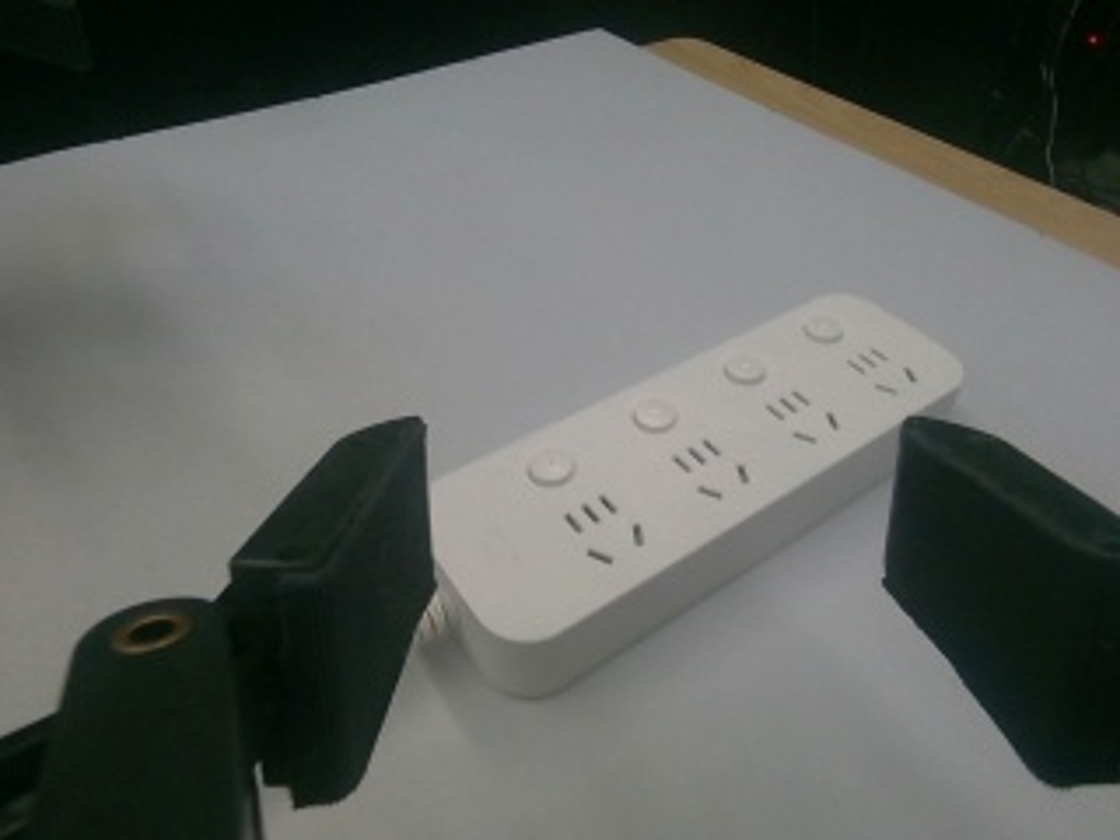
Give your best guess for how wide the strip @ (712,474) is.
A. 4.7 inches
B. 7.6 inches
C. 1.8 inches
D. 2.9 inches
=> D
I'd like the distance from the camera to the strip @ (712,474).
A. 41.7 inches
B. 9.6 inches
C. 20.0 inches
D. 86.9 inches
=> B
